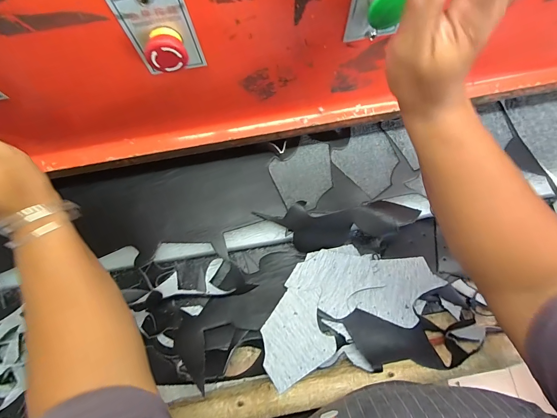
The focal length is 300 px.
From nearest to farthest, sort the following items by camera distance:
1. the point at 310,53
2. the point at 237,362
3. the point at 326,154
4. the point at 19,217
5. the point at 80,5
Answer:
the point at 80,5
the point at 19,217
the point at 310,53
the point at 237,362
the point at 326,154

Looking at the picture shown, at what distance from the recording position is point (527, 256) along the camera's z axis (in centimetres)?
26.4

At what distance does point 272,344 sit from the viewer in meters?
0.43

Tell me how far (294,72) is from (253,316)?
1.109 feet

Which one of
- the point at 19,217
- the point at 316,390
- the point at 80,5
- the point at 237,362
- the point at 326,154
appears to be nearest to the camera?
the point at 80,5

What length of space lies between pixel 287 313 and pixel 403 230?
0.23 meters

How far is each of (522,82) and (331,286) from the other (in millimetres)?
421

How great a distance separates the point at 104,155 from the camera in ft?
1.43

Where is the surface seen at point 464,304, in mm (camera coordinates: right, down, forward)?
(272, 139, 445)

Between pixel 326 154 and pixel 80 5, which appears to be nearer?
pixel 80 5

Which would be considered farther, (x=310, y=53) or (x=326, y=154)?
(x=326, y=154)

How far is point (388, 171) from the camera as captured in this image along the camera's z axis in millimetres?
499

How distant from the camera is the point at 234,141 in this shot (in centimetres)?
45.8

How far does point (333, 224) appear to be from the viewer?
1.538 ft

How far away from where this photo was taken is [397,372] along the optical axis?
0.40m

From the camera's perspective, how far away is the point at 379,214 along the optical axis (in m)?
0.47

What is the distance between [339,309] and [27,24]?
0.46 m

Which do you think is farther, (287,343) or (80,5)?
(287,343)

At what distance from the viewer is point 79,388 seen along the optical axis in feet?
0.85

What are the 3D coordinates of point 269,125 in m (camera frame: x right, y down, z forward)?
(-0.014, -0.122, 0.447)

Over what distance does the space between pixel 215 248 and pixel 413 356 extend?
12.46 inches

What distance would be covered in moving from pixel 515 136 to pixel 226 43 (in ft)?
1.63

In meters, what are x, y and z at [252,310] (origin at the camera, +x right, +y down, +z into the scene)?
(-0.039, 0.150, 0.453)
